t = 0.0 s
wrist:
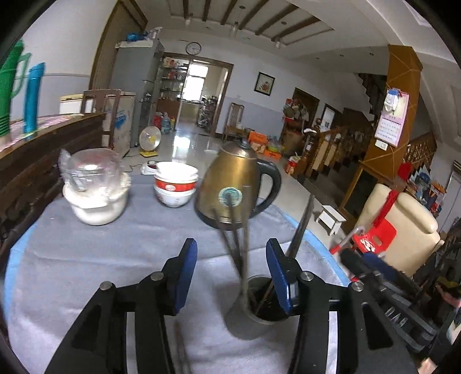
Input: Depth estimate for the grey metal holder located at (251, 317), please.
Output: Around 0.6 ft.
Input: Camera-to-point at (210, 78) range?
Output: Around 12.5 ft.
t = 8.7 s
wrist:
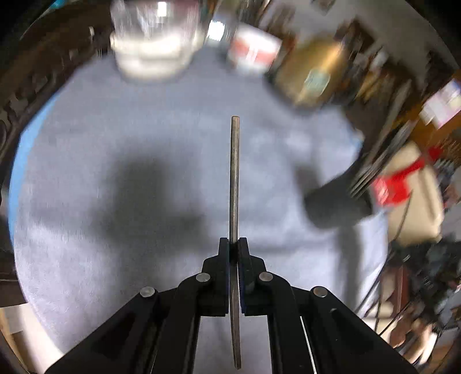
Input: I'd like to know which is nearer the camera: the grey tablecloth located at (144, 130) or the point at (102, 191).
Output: The point at (102, 191).
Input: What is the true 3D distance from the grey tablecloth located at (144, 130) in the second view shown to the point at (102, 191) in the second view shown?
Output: Around 0.3 ft.
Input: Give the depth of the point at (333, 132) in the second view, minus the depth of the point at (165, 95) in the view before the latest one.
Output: -10.7 ft.
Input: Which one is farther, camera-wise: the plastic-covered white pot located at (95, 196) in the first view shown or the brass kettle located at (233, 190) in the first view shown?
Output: The brass kettle.
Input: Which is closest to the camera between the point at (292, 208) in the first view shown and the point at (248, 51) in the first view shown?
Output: The point at (292, 208) in the first view shown.
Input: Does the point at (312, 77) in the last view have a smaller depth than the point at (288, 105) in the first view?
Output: Yes.
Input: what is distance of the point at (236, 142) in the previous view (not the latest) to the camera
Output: Around 1.4 ft.
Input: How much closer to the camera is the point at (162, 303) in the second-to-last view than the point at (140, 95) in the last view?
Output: 0.5 ft.
